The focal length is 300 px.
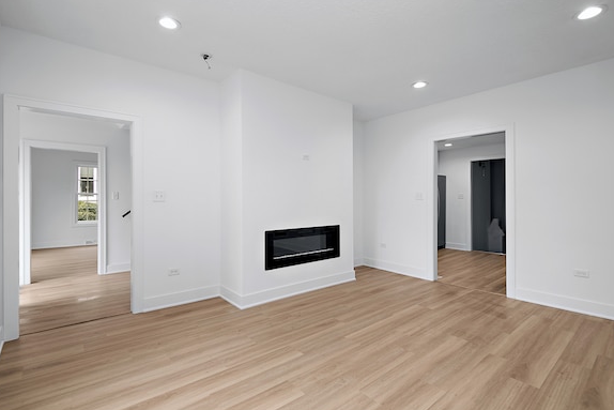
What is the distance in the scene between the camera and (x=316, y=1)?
2214 mm

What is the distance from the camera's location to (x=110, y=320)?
2988mm

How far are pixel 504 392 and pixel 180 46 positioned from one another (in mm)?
3762

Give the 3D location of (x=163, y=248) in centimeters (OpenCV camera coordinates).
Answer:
(-161, 49, 332)

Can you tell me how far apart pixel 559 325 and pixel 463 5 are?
3011mm

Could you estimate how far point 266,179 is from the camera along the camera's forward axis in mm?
3574

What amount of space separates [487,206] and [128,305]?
311 inches

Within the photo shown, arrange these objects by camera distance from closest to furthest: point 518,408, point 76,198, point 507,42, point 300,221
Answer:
1. point 518,408
2. point 507,42
3. point 300,221
4. point 76,198

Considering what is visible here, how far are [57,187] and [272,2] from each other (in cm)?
865

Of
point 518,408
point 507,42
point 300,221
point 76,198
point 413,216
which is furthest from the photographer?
point 76,198

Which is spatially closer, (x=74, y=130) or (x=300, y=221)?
(x=300, y=221)

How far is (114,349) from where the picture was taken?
2.41 metres

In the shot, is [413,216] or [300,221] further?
[413,216]

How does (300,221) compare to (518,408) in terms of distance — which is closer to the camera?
(518,408)

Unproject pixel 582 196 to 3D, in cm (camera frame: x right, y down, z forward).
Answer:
(297, -9, 330)

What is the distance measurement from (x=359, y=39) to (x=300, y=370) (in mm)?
2807

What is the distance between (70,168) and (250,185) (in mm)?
7517

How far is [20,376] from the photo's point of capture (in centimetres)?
201

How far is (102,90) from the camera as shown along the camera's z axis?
9.76ft

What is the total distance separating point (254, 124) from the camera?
3.45 meters

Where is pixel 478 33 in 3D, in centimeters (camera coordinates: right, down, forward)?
(150, -150, 266)

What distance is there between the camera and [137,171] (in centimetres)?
316

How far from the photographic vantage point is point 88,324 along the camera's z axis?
2879 mm
